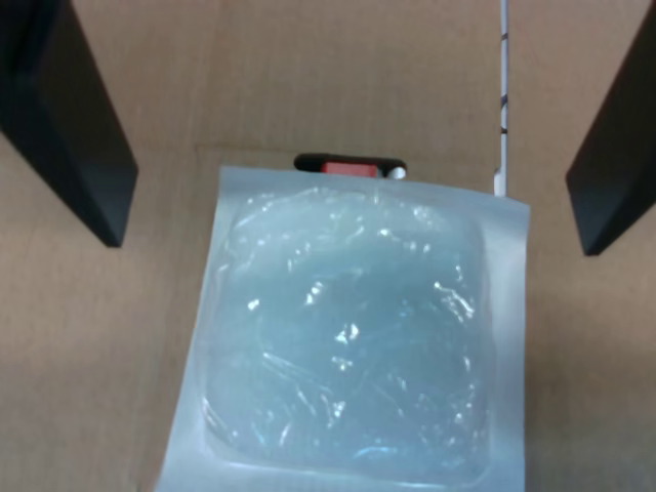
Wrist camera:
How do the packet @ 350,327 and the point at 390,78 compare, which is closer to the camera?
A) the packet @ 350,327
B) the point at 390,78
A) the packet @ 350,327

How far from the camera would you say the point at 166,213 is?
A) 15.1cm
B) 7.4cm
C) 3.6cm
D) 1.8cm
A) 15.1cm

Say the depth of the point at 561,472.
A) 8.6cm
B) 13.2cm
B) 13.2cm

